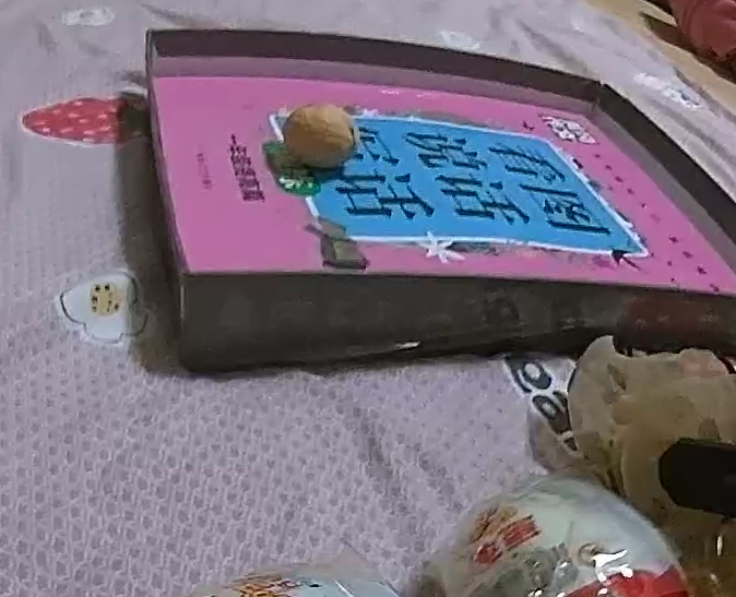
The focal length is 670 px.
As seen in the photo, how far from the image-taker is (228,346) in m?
0.203

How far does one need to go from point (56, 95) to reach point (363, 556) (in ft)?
0.956

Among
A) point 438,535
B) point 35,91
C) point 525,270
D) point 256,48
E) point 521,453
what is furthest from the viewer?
point 256,48

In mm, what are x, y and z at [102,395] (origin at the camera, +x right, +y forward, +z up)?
(-74, 178, -26)

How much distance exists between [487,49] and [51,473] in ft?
1.520

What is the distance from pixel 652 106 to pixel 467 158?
0.284 m

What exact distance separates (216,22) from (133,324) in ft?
0.984

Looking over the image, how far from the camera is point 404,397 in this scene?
0.210 meters

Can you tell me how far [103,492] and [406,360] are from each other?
11.0 cm

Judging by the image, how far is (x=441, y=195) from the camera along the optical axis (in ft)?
1.017

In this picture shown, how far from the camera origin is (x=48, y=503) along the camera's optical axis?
0.145 metres

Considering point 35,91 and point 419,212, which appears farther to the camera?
point 35,91

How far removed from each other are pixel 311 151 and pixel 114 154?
88 millimetres

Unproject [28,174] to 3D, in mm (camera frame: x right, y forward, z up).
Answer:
(-140, 261, 60)

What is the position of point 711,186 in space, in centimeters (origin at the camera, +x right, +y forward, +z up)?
(20.5, 36.5, 7.8)

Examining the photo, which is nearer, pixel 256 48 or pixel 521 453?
pixel 521 453

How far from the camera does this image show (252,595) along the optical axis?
0.090 meters

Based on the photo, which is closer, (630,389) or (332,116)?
(630,389)

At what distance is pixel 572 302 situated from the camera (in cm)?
23.7

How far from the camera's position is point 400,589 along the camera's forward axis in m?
0.150

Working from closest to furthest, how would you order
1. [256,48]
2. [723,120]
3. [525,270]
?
[525,270]
[256,48]
[723,120]

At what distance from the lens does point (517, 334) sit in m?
0.237

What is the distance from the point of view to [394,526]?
0.167 m
